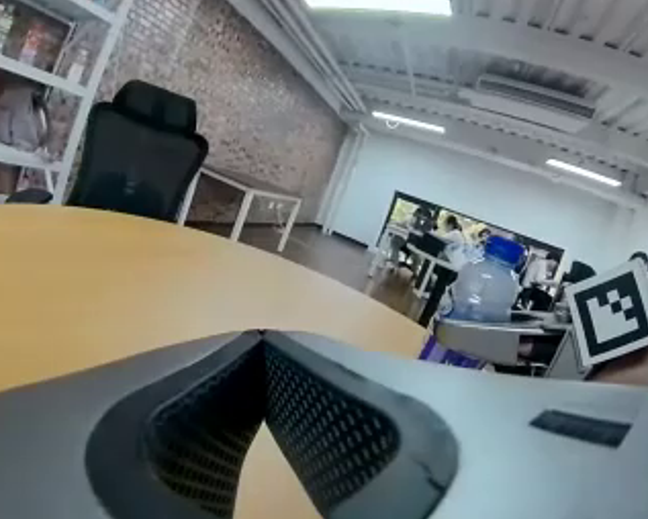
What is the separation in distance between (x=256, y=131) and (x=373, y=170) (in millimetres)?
2564

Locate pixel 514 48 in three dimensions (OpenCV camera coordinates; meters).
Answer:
(1.709, -1.640, 2.087)

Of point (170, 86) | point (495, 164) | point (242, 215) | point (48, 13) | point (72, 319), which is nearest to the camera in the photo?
point (72, 319)

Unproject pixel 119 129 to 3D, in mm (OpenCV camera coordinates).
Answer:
(-732, -439, 884)

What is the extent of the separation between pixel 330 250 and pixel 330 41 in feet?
9.752

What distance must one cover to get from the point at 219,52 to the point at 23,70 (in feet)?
6.538

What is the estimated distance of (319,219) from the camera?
227.73 inches

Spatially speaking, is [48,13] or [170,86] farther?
[170,86]

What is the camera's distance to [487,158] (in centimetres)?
459.3

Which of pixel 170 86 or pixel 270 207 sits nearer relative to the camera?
pixel 170 86

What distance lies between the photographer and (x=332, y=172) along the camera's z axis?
18.796ft

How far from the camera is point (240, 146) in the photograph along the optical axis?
321.2 centimetres

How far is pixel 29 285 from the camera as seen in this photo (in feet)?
0.976

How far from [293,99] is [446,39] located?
212.7 cm

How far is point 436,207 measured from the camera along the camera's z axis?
5.119 metres

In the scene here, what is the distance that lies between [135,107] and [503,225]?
5.389 m

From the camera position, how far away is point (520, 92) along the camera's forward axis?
2.798 meters

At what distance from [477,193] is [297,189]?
2.950 meters

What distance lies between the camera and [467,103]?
369.1 centimetres

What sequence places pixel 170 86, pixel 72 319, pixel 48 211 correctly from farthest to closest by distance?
pixel 170 86 → pixel 48 211 → pixel 72 319

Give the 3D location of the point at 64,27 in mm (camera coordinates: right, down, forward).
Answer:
(-1505, -1289, 1057)

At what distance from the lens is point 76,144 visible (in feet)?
3.743

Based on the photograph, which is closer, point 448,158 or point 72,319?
point 72,319
